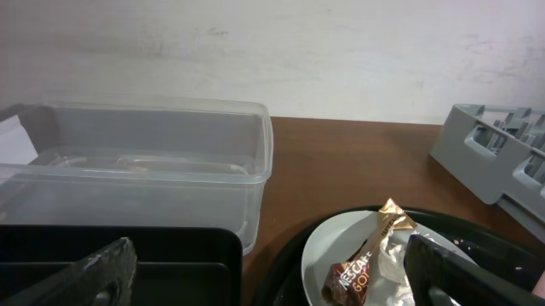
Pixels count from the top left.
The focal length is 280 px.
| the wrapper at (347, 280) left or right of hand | right |
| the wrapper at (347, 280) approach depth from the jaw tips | 10 cm |
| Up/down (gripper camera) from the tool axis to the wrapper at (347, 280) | down |
